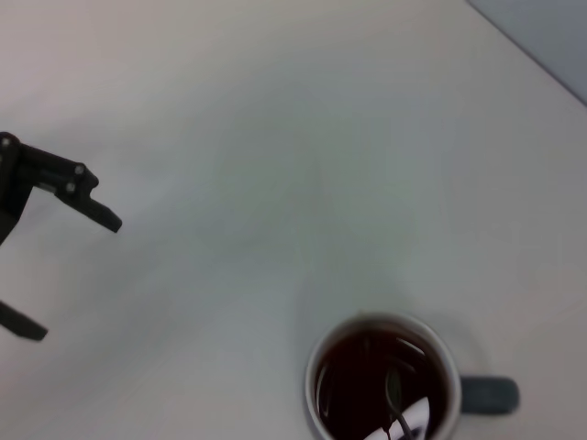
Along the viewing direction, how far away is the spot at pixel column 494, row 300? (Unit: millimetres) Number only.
385

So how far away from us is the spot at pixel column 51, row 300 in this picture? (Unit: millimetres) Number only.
426

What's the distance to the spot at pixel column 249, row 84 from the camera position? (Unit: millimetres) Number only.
484

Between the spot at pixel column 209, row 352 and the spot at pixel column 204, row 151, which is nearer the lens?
spot at pixel column 209, row 352

